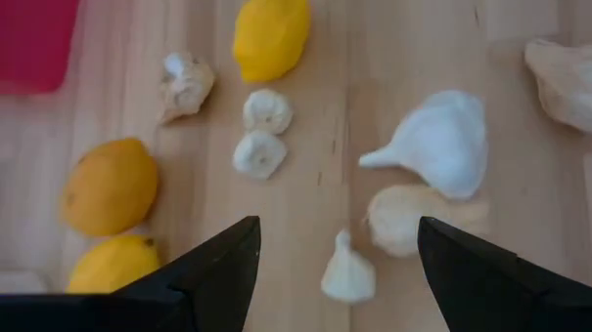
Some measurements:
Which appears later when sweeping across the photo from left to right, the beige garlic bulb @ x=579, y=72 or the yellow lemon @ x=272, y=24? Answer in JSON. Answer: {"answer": "the beige garlic bulb"}
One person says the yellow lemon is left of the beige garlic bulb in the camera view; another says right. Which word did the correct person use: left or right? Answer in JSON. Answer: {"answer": "left"}
